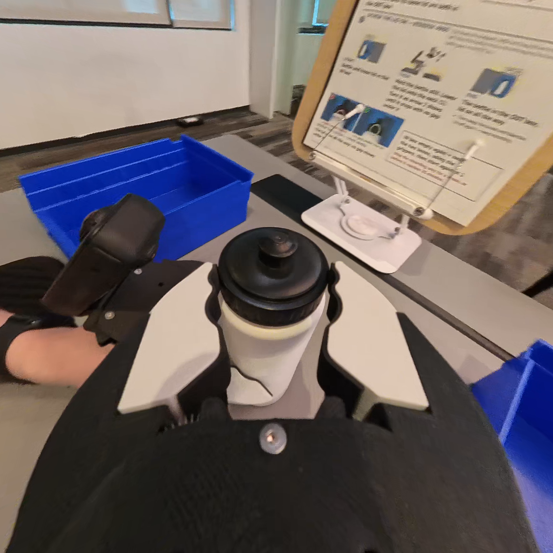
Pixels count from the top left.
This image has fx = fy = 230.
I want to know how far the point at x=491, y=404 is from the camera.
around 9.2 in
I want to know how far the point at x=335, y=130 is from the camera.
around 14.4 in
I want to know how far the point at x=236, y=128 is from the camera.
around 107.4 in
